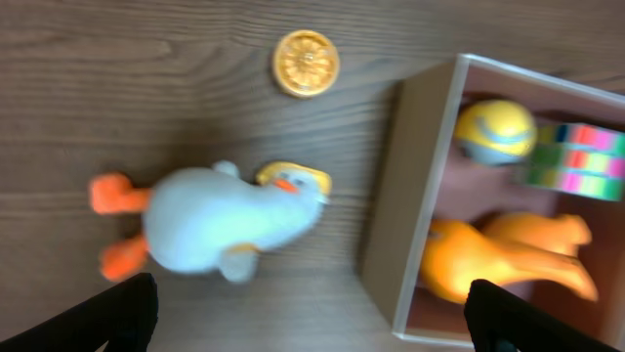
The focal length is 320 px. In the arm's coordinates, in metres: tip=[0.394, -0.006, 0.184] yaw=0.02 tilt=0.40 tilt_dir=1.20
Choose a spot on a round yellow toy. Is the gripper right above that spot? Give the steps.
Round yellow toy: at (495, 128)
Spot straight below the gripper: (282, 208)
Offset right in the picture ≈ 0.167 m
Offset up in the picture ≈ 0.061 m
Picture right, in the arm's axes = (cos(yaw), sin(yaw)) = (cos(0.02), sin(0.02)) = (1.000, 0.020)
Picture up, in the arm's axes = (-sin(yaw), cos(yaw)) = (-0.020, 1.000)
Move = offset right × picture right + offset up × picture up = 0.167 × (1.000, 0.020) + 0.061 × (-0.020, 1.000) = (0.166, 0.064) m
Target = tip + move = (0.394, -0.006) + (0.166, 0.064) = (0.560, 0.058) m
Length of the move = √(0.166² + 0.064²) = 0.178 m
Lined up (within 0.02 m)? 0.178 ≥ 0.02, so no
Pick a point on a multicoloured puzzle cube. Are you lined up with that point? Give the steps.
Multicoloured puzzle cube: at (573, 165)
Spot straight below the gripper: (282, 208)
Offset right in the picture ≈ 0.240 m
Offset up in the picture ≈ 0.031 m
Picture right, in the arm's axes = (cos(yaw), sin(yaw)) = (cos(0.02), sin(0.02)) = (1.000, 0.020)
Picture up, in the arm's axes = (-sin(yaw), cos(yaw)) = (-0.020, 1.000)
Move = offset right × picture right + offset up × picture up = 0.240 × (1.000, 0.020) + 0.031 × (-0.020, 1.000) = (0.239, 0.036) m
Target = tip + move = (0.394, -0.006) + (0.239, 0.036) = (0.633, 0.030) m
Length of the move = √(0.239² + 0.036²) = 0.242 m
Lined up (within 0.02 m)? 0.242 ≥ 0.02, so no
